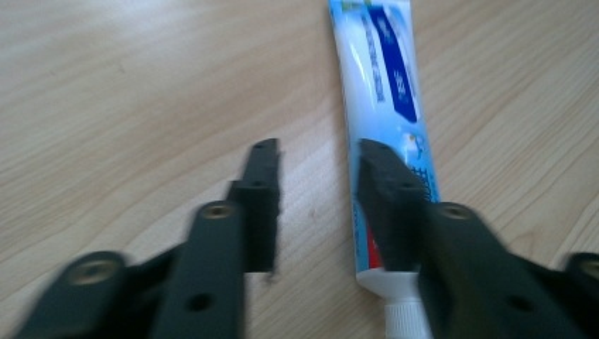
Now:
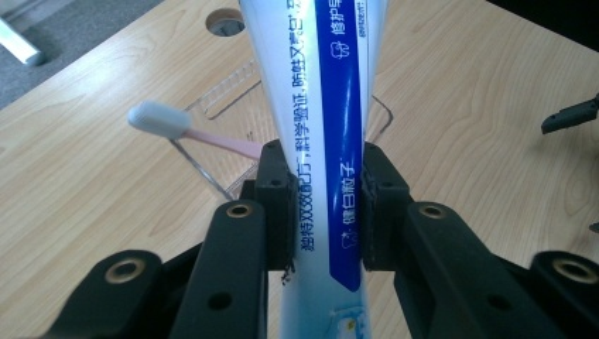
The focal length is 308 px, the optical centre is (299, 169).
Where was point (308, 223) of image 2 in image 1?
moved
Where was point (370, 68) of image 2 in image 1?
moved
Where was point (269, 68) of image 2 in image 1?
moved
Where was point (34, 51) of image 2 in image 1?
out of view
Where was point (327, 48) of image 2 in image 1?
moved
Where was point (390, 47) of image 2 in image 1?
out of view
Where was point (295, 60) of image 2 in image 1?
moved
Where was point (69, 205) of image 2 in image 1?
out of view
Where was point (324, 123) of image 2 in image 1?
moved
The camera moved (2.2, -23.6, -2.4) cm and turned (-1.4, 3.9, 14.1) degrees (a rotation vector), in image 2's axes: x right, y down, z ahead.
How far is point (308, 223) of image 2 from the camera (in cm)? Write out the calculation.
In image 1: it moved, so can't triangulate
Estimated depth ≈ 8.6 cm
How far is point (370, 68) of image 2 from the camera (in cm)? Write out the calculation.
In image 1: it moved, so can't triangulate
Estimated depth ≈ 8.8 cm
